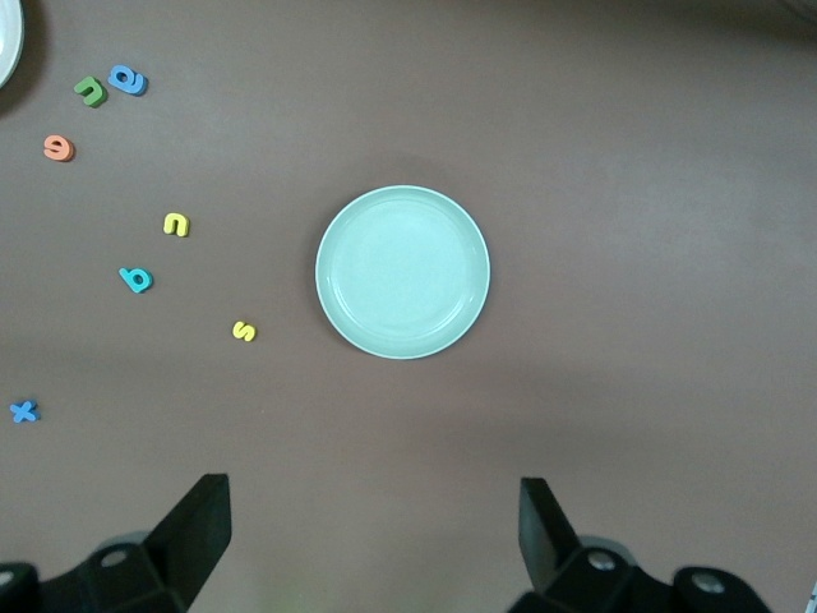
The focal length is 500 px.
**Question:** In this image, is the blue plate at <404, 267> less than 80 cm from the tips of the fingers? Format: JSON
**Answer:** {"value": true}

